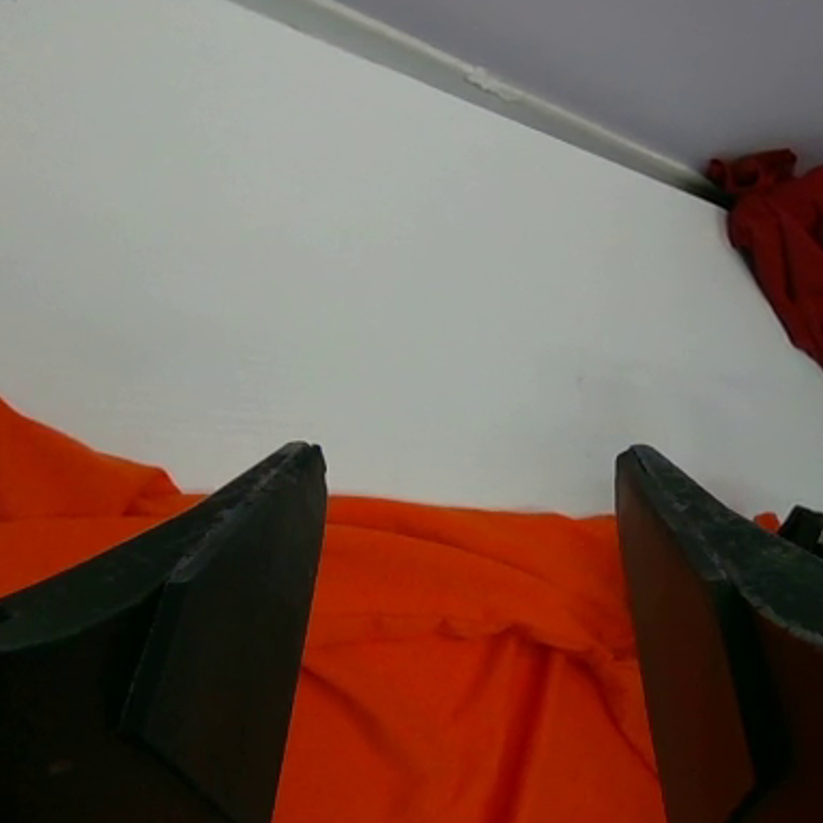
1. Is the orange cloth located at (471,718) within a radius of 600 millimeters around the gripper fingertips? Return a boolean.
True
